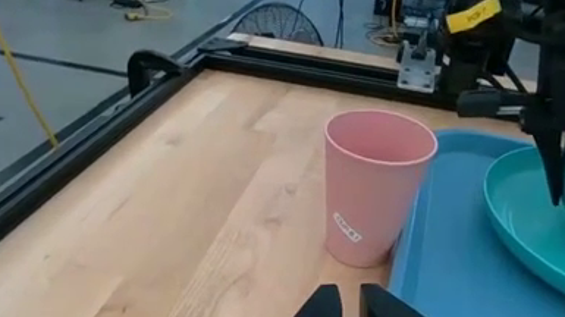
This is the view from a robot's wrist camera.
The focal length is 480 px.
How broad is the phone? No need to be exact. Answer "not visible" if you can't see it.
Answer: not visible
